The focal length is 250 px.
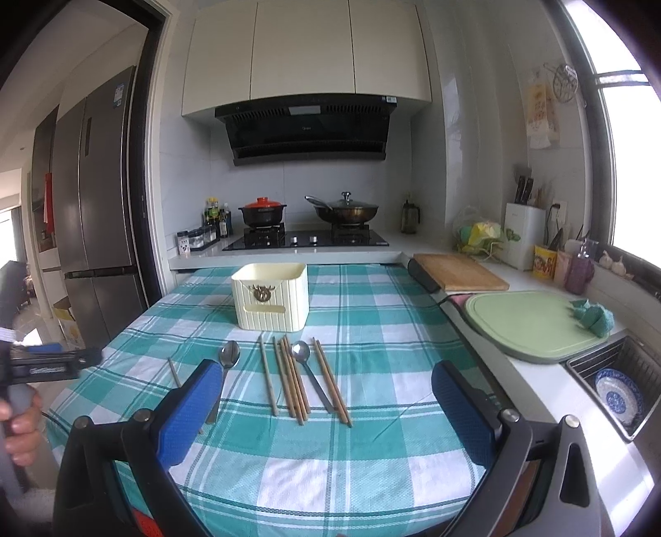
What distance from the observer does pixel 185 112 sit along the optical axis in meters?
0.94

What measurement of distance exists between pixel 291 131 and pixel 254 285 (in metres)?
1.07

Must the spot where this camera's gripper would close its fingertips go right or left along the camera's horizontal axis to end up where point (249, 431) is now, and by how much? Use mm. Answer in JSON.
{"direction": "left", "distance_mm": 110}

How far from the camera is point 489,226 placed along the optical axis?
32.13 inches

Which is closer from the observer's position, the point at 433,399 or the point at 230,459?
the point at 230,459

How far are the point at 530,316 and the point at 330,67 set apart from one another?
4.189ft

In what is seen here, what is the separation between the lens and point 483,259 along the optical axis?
866 millimetres

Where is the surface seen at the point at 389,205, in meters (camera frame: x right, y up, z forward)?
(0.394, 0.498, 1.491)

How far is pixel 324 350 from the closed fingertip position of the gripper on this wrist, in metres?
0.39

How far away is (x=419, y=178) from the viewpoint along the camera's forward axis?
1290 millimetres

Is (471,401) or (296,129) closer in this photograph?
(471,401)

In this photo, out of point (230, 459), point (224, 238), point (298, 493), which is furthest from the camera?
point (224, 238)

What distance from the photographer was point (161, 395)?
0.35 metres

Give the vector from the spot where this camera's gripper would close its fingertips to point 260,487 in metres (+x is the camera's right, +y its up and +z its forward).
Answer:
(-0.079, -0.202, 0.093)

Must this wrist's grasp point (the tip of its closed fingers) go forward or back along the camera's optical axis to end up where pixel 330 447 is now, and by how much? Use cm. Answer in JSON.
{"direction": "forward", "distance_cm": 15.9}

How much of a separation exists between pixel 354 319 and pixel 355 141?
108.4 centimetres

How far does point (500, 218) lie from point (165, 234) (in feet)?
4.83

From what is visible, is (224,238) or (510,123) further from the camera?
(224,238)

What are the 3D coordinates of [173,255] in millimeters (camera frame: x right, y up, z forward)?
(-730, 141, 1055)

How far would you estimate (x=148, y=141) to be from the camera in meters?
0.76

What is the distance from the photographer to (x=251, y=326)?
574 millimetres

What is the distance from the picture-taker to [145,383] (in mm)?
373

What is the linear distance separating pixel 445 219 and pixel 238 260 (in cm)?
92.9

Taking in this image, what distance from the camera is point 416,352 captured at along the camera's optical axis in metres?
0.47

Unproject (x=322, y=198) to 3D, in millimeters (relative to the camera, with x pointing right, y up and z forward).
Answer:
(-18, 529, 1489)

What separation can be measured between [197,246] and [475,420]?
129.4cm

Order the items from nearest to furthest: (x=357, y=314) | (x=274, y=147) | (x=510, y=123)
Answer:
1. (x=357, y=314)
2. (x=510, y=123)
3. (x=274, y=147)
